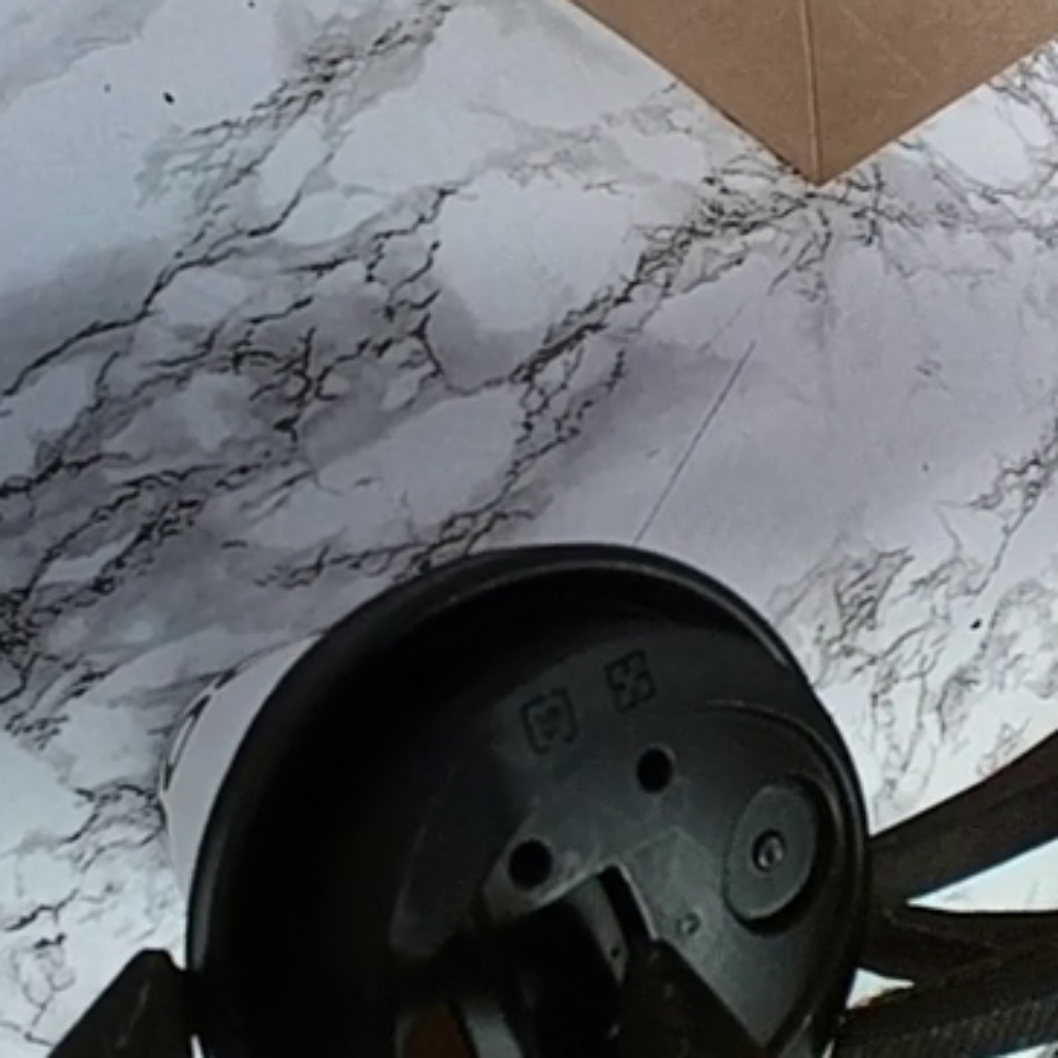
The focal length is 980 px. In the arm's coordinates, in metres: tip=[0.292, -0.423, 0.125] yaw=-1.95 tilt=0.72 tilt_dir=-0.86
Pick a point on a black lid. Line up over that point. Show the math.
Black lid: pixel (547, 760)
Where the gripper would land: (405, 992)
Offset right in the picture ≈ 0.014 m
Offset up in the picture ≈ 0.025 m
Picture right, in the arm's axes = (cos(yaw), sin(yaw)) = (cos(-1.95), sin(-1.95)) = (-0.370, -0.929)
Picture up, in the arm's axes = (-sin(yaw), cos(yaw)) = (0.929, -0.370)
Move = offset right * picture right + offset up * picture up = 0.014 * (-0.370, -0.929) + 0.025 * (0.929, -0.370) = (0.018, -0.022) m
Target = tip + move = (0.292, -0.423) + (0.018, -0.022) = (0.310, -0.445) m
Distance to move = sqrt(0.018^2 + (-0.022)^2) = 0.028 m
Lined up before moving (within 0.02 m)? 0.028 >= 0.02, so no
